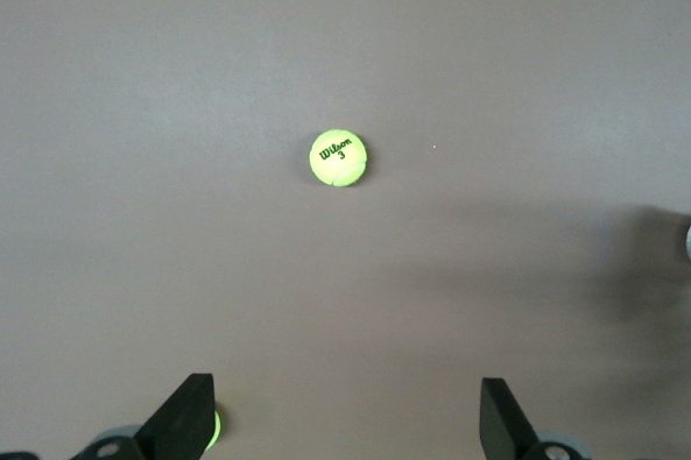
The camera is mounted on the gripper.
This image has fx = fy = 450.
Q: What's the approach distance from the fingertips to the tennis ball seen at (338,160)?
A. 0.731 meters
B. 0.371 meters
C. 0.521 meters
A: B
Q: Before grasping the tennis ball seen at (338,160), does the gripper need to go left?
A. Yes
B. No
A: A
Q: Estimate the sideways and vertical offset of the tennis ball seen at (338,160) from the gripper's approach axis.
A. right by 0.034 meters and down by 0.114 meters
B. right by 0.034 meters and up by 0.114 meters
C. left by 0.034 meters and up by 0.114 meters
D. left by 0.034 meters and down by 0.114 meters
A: C
